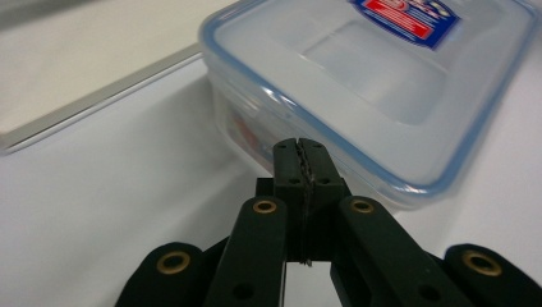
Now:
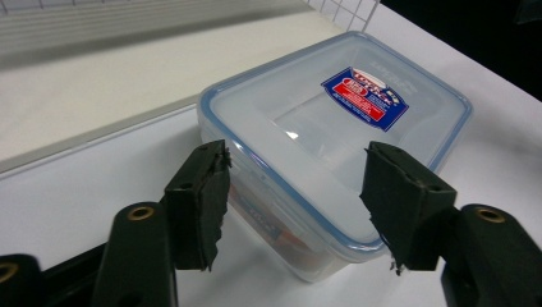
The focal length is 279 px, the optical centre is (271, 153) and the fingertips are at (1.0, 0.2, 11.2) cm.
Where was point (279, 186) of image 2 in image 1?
[311, 126]
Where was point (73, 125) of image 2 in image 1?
[88, 81]
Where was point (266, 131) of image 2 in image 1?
[293, 66]
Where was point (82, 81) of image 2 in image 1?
[87, 33]
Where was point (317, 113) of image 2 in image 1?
[350, 35]
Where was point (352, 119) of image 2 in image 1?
[392, 39]
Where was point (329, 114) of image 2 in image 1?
[363, 35]
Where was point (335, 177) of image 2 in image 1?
[378, 109]
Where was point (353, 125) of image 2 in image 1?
[394, 47]
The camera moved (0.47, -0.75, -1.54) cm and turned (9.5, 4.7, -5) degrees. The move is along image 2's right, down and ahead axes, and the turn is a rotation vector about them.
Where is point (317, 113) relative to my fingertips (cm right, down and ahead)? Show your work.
Same point in image 1: (350, 35)
Lens distortion: small
Without the rotation = (350, 35) rotated by (-9.5, -4.7, 5) degrees = (330, 94)
Parallax in y = 94 − 113 = -19 px
Pixels from centre = 94 − 153 = -59 px
Depth = (focal length × move down − pixels from centre × move ahead) / parallax = (279 × (-0.75) − (-59) × (-1.54)) / (-19) = (-209.25 − 90.86) / (-19) = -300.11 / (-19) = 15.8 cm
Right of the camera = (x − centre x) × depth / focal length = (317 − 271) × 15.8 / 279 = 2.6 cm
Down from the camera = (y − centre y) × depth / focal length = (113 − 153) × 15.8 / 279 = -2.3 cm
Offset = (right, down, depth) − fingertips = (2.6, -2.3, 15.8) − (1.0, 0.2, 11.2) = (1.6, -2.5, 4.6) cm
Is that point where the fingertips would close? no
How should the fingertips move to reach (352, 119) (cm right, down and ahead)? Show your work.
Same point in image 1: (392, 39)
Lens distortion: small
Without the rotation = (392, 39) rotated by (-9.5, -4.7, 5) degrees = (367, 102)
Parallax in y = 102 − 119 = -17 px
Pixels from centre = 102 − 153 = -51 px
Depth = (focal length × move down − pixels from centre × move ahead) / parallax = (279 × (-0.75) − (-51) × (-1.54)) / (-17) = (-209.25 − 78.54) / (-17) = -287.79 / (-17) = 16.9 cm
Right of the camera = (x − centre x) × depth / focal length = (352 − 271) × 16.9 / 279 = 4.9 cm
Down from the camera = (y − centre y) × depth / focal length = (119 − 153) × 16.9 / 279 = -2.1 cm
Offset = (right, down, depth) − fingertips = (4.9, -2.1, 16.9) − (1.0, 0.2, 11.2) = (3.9, -2.3, 5.7) cm
Is that point where the fingertips would close? no
